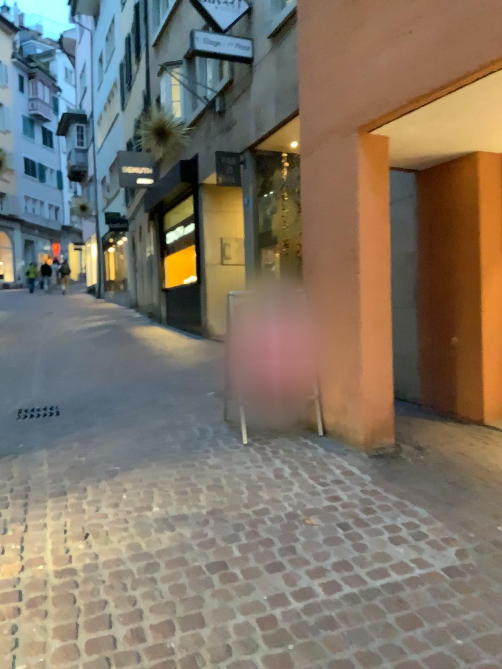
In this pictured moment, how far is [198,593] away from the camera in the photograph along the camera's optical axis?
2.25m

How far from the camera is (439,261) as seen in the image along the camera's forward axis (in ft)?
15.6

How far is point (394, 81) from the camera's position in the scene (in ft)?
11.3

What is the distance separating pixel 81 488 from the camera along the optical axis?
10.9 ft

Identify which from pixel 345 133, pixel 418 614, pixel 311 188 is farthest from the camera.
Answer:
pixel 311 188

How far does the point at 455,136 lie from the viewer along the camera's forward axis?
390cm

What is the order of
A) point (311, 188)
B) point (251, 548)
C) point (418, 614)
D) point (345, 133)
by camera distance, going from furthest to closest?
point (311, 188)
point (345, 133)
point (251, 548)
point (418, 614)

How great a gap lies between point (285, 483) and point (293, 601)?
1.17 meters

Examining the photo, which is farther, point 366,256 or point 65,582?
point 366,256

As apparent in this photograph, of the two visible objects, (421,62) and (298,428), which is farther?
(298,428)

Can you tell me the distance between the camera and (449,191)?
4.66 meters

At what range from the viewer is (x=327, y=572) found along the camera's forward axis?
2.38m

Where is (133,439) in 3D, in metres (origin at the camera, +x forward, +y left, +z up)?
(4.22, 0.88, -0.84)

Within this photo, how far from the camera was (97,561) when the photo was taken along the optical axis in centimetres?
251

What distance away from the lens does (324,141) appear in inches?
161

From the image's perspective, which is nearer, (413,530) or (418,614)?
(418,614)

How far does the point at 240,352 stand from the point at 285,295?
58cm

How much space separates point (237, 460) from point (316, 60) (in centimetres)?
300

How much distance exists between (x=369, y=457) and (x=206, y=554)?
1579mm

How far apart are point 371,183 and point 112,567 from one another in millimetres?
2891

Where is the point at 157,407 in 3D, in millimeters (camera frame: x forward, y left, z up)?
(4992, 829, -718)

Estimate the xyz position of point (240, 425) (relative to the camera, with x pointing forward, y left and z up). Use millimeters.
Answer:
(4203, 70, -742)

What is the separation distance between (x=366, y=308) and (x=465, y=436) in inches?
48.5
